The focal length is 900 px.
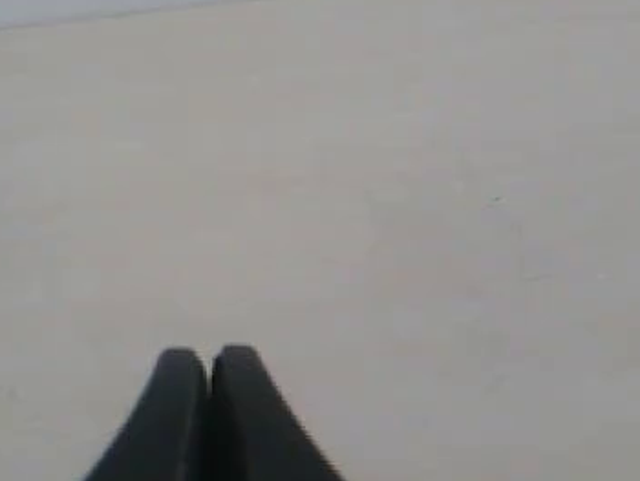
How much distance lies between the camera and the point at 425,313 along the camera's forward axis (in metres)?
0.40

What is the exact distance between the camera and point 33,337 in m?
0.38

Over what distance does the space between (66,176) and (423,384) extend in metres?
0.23

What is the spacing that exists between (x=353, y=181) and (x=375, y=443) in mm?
167

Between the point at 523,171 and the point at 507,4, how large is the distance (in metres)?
0.22

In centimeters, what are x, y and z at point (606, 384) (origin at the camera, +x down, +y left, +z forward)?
(5.4, -10.7, 36.5)

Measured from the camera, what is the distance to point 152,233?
0.44 m

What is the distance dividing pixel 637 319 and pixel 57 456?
0.24 meters

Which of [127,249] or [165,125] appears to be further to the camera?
[165,125]

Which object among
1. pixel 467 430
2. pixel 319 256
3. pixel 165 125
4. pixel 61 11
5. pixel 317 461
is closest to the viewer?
pixel 317 461

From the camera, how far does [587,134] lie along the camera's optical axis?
507mm

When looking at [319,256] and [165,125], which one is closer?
[319,256]

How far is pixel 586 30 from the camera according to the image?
611 millimetres

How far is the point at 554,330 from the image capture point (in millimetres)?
388

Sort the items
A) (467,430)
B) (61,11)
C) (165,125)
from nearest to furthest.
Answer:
(467,430), (165,125), (61,11)

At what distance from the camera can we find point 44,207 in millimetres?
456

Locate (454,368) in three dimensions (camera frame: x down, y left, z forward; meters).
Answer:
(0.050, -0.052, 0.370)

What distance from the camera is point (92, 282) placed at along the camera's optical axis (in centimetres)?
40.9

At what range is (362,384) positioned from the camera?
36.3 cm

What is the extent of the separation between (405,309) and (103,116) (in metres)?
0.24

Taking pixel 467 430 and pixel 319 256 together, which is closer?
pixel 467 430

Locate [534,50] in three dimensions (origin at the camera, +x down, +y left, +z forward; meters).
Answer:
(-0.122, -0.136, 0.591)

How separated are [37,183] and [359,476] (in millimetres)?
248
